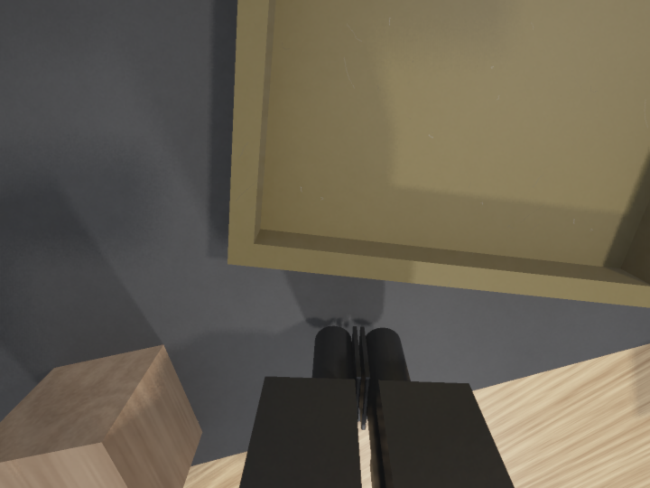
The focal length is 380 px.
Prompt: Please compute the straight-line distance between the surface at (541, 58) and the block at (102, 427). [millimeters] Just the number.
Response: 155

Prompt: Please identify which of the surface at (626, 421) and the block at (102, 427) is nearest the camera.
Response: block at (102, 427)

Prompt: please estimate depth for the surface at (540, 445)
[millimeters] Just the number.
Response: 157

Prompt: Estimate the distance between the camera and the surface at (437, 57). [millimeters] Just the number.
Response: 103

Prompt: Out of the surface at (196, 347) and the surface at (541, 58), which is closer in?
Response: surface at (541, 58)

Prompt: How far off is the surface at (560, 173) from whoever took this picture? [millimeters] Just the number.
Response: 115

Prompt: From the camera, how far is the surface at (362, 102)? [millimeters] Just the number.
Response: 106

